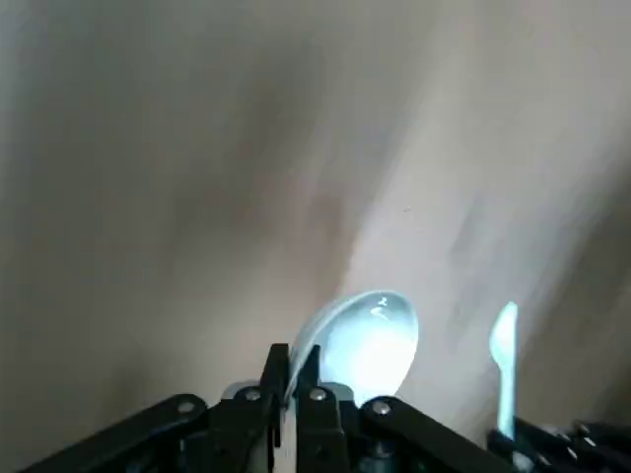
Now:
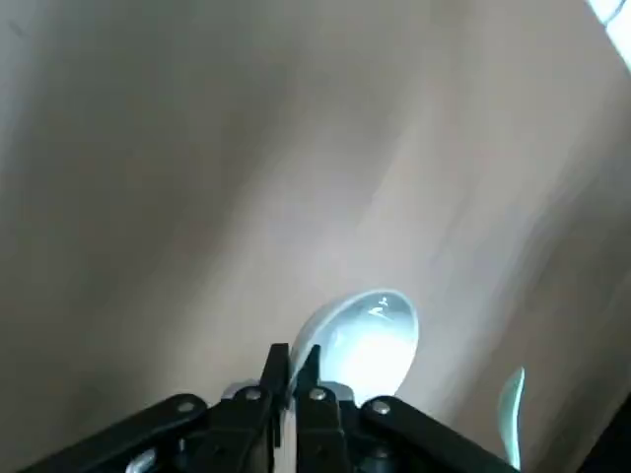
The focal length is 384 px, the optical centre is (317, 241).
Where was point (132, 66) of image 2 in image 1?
[129, 17]
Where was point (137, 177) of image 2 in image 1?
[147, 149]
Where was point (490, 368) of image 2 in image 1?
[542, 342]
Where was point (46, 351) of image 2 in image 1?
[68, 347]
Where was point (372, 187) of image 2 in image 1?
[408, 147]
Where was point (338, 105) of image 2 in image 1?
[367, 53]
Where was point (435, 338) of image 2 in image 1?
[482, 313]
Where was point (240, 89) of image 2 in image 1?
[254, 38]
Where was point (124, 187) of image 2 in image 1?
[133, 161]
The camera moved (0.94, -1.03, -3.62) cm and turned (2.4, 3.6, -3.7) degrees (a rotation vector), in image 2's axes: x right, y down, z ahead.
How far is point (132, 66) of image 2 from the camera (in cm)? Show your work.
Same point in image 1: (129, 17)
Lens distortion: small
With the camera's turn undone = (129, 17) rotated by (-2.4, -3.6, 3.7) degrees = (118, 19)
Shift in y = 19 - 66 = -47 px
Pixels from centre = 19 - 241 = -222 px
Depth = (focal length × move down - pixels from centre × move ahead) / shift = (384 × (-1.03) - (-222) × (-3.62)) / (-47) = (-395.52 - 803.64) / (-47) = -1199.16 / (-47) = 25.5 cm
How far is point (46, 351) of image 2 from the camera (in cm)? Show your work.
Same point in image 1: (68, 347)
Lens distortion: small
With the camera's turn undone = (68, 347) rotated by (-2.4, -3.6, 3.7) degrees = (22, 352)
Shift in x = 22 - 46 = -24 px
Pixels from centre = 22 - 317 = -295 px
Depth = (focal length × move right - pixels from centre × move ahead) / shift = (384 × 0.94 - (-295) × (-3.62)) / (-24) = (360.96 - 1067.9) / (-24) = -706.94 / (-24) = 29.5 cm
